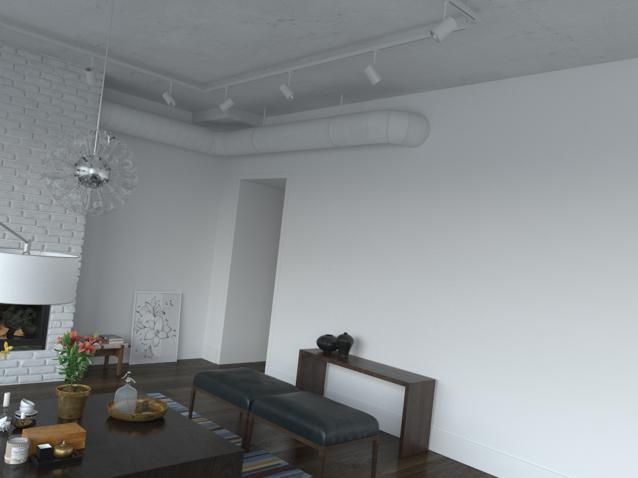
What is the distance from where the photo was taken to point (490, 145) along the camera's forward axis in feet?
15.4

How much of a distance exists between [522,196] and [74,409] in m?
3.59

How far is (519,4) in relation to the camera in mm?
3332

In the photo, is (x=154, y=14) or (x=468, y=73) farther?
(x=468, y=73)

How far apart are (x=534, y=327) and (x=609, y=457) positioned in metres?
0.99

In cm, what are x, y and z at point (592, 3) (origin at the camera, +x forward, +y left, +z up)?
(322, -159, 138)

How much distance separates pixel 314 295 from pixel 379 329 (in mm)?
974

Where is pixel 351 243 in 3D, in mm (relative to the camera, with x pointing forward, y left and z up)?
(5720, -339, -42)

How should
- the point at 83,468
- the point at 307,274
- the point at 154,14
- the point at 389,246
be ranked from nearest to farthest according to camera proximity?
the point at 83,468
the point at 154,14
the point at 389,246
the point at 307,274

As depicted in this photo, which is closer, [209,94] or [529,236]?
[529,236]

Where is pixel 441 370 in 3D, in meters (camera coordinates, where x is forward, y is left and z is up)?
(4.81, -1.07, -1.14)

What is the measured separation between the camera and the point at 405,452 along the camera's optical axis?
4.55 meters

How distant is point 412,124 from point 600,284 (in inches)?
82.6

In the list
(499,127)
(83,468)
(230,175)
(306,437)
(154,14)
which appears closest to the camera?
(83,468)

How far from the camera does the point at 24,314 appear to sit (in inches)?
212

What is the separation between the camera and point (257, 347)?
25.1ft

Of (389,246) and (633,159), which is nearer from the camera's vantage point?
(633,159)

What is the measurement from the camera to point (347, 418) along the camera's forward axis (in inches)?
155

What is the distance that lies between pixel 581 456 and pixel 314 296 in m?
3.00

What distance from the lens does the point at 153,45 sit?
4.78 metres

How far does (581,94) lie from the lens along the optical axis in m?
4.17

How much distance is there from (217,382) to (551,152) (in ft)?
10.7

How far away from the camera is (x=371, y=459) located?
14.5 ft
